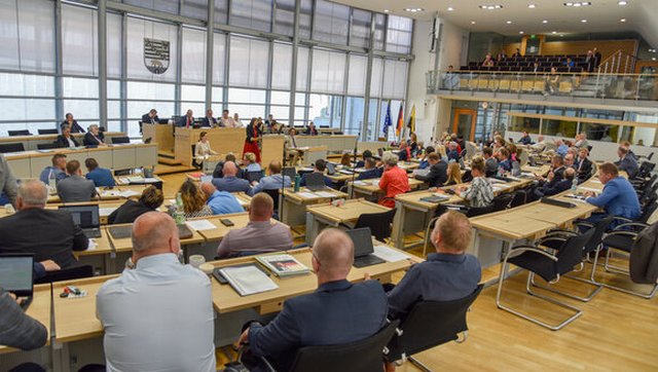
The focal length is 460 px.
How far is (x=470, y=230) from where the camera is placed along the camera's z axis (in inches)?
119

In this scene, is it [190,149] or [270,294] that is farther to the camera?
[190,149]

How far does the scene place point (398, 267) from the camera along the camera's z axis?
12.0ft

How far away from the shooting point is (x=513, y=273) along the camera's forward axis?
6113mm

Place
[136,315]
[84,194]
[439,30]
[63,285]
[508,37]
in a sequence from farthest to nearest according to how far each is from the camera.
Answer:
[508,37] → [439,30] → [84,194] → [63,285] → [136,315]

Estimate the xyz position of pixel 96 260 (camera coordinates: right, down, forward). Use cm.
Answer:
(-220, 70, 437)

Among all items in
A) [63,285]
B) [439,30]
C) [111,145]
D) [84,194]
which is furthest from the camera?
[439,30]

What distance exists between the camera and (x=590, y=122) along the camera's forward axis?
1830 centimetres

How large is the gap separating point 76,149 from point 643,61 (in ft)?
80.6

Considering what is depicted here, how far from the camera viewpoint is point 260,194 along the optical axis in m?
3.83

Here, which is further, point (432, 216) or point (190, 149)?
point (190, 149)

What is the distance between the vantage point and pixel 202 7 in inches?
581

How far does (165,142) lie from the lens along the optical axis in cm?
1355

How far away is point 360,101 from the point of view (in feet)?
68.6

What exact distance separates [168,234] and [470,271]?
6.26 ft

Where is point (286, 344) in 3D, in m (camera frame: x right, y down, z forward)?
(-0.21, 0.78, 2.28)

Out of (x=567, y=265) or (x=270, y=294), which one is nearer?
(x=270, y=294)

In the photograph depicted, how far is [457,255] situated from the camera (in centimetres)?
302

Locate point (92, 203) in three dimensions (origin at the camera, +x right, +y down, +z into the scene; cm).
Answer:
(-264, 20, 516)

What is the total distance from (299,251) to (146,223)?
5.75 ft

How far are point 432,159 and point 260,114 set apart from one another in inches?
399

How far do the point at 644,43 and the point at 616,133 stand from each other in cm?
787

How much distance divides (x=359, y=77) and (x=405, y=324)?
18349mm
